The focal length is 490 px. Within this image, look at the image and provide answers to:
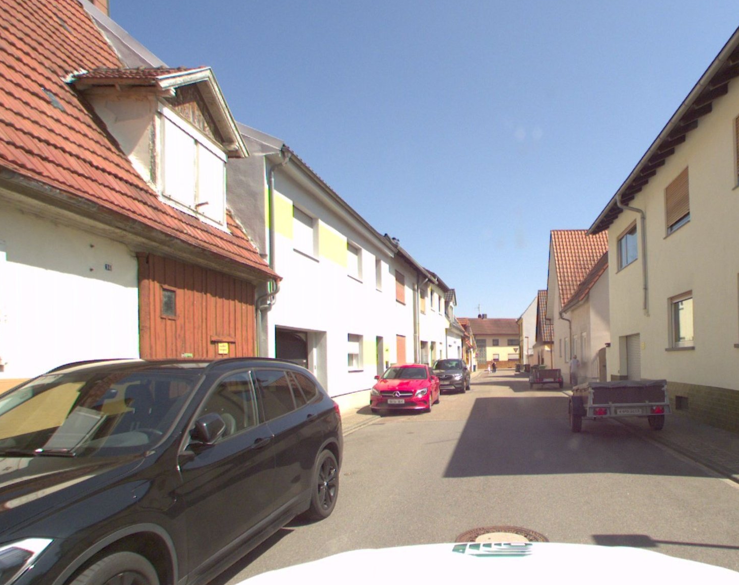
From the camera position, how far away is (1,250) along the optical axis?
595cm

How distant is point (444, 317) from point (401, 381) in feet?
71.5

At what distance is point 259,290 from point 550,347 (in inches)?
1329

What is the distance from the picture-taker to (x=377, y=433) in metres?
10.4

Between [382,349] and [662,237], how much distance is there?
11054mm

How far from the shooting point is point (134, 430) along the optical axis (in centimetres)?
445

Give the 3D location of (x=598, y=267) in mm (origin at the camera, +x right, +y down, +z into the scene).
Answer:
(11368, -1347, 22974)

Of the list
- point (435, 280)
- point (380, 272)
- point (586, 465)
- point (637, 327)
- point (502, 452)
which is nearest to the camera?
point (586, 465)

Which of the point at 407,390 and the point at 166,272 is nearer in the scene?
the point at 166,272

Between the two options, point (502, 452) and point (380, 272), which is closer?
point (502, 452)

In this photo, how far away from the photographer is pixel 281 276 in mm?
11970

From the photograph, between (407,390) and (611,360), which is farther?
(611,360)

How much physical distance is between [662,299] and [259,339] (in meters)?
9.68

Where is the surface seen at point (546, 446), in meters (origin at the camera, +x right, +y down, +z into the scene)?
(2.98, 2.55, 7.70)

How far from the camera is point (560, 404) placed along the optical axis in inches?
573

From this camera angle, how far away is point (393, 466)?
6.98 m

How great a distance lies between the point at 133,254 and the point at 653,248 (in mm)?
11573

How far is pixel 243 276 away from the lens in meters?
10.4

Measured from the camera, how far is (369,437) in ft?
32.9

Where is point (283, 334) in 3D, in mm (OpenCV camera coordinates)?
(-2113, 1148, 13781)

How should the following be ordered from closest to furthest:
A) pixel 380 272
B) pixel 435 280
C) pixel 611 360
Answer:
pixel 611 360, pixel 380 272, pixel 435 280

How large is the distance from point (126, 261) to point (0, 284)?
1.83m

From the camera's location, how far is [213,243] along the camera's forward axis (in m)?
9.46
